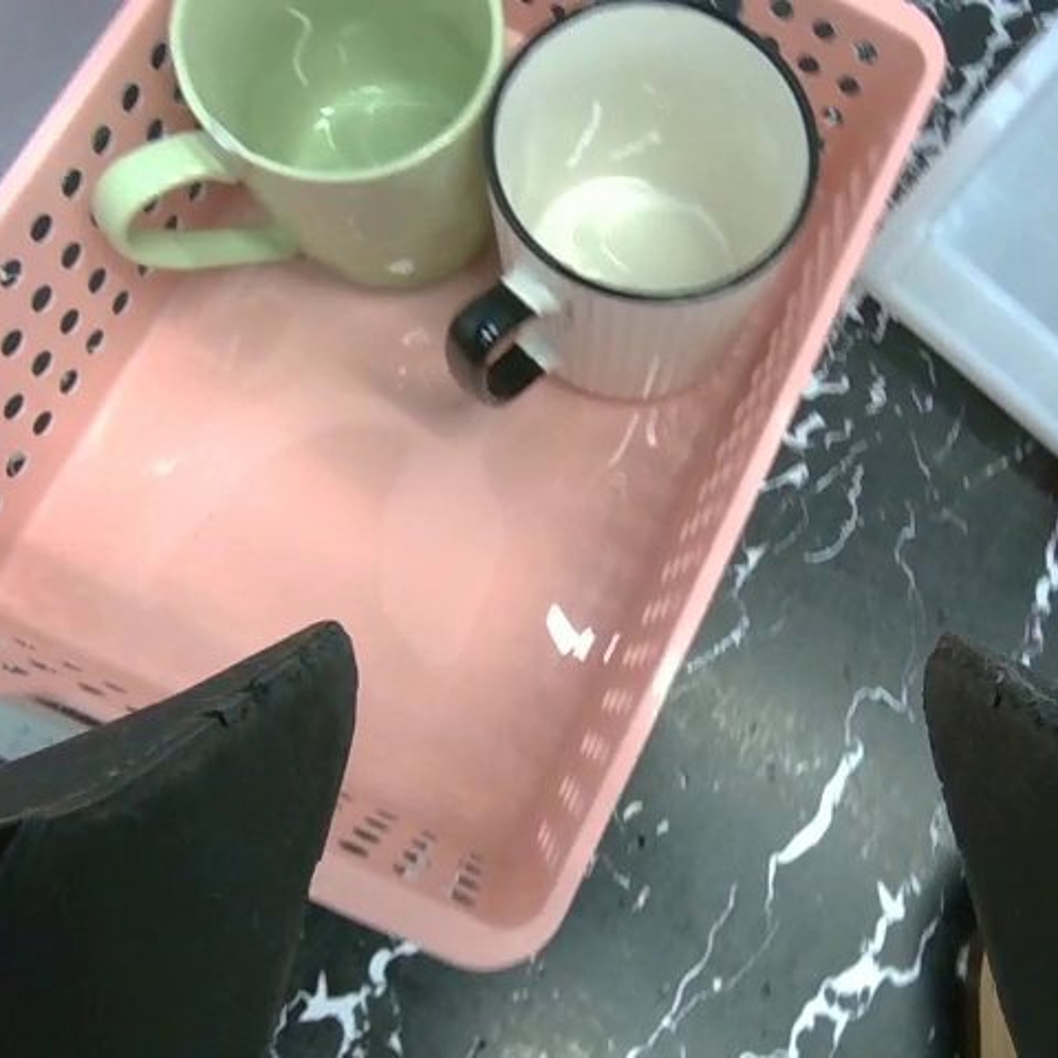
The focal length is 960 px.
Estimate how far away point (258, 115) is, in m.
0.296
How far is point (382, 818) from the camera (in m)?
0.280
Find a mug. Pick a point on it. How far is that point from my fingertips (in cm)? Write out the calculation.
Where the fingertips would meet: at (637, 651), depth ~ 14.9 cm
Mug: at (653, 137), depth ~ 25.3 cm
Forward = object depth - fingertip depth = 25.3 - 14.9 = 10.4 cm
Right of the fingertips ~ 0.3 cm
Down from the fingertips ~ -12.4 cm
Straight-line distance = sqrt(forward**2 + right**2 + down**2) = sqrt(10.4**2 + 0.3**2 + (-12.4)**2) = 16.2 cm
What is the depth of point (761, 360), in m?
0.325
